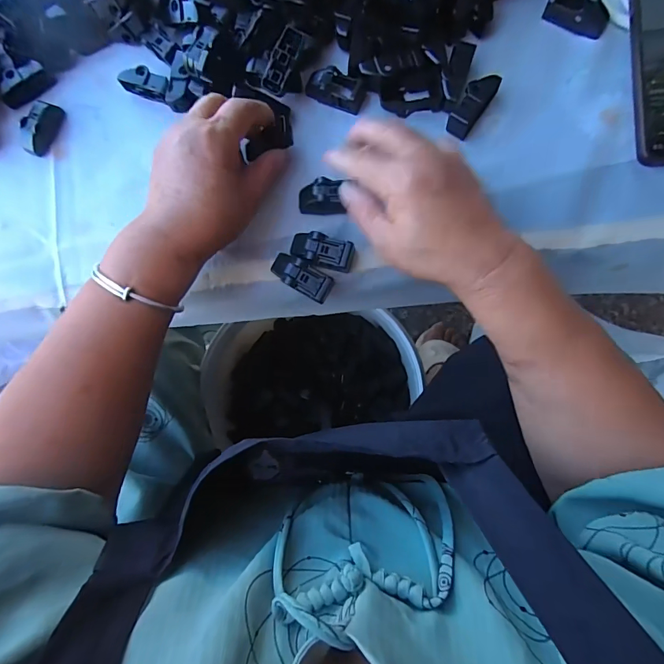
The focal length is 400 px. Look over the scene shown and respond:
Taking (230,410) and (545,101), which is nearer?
(545,101)

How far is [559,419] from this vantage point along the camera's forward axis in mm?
256

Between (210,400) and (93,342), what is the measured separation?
0.922ft

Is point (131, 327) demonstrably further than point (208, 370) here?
No

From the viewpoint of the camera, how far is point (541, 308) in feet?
0.795

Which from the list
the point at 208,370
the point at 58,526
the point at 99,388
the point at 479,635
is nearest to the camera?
the point at 479,635

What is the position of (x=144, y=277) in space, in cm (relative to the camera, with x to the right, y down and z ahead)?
(-12.1, -3.5, 26.0)

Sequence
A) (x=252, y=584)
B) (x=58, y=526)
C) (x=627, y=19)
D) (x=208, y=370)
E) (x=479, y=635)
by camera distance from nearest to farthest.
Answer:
1. (x=479, y=635)
2. (x=252, y=584)
3. (x=58, y=526)
4. (x=627, y=19)
5. (x=208, y=370)

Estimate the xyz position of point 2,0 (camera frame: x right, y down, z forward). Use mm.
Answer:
(-280, -282, 347)

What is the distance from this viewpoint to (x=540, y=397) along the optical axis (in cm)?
25.9

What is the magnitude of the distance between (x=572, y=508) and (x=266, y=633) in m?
0.183

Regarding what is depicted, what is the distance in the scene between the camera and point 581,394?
9.58 inches

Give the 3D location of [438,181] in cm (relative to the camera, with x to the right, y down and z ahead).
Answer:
(6.5, -9.1, 23.9)

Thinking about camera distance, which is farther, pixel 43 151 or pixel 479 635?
pixel 43 151

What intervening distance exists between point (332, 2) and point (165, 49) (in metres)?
0.146

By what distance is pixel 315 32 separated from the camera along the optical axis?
334 millimetres

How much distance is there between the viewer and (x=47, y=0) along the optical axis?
1.182 feet

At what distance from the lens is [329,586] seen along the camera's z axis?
0.620 feet

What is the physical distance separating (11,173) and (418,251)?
0.364 m

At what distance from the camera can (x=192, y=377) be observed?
1.574ft

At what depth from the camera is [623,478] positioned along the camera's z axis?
0.224m

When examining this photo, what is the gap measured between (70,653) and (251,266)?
0.823 ft

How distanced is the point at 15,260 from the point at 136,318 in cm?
16.1
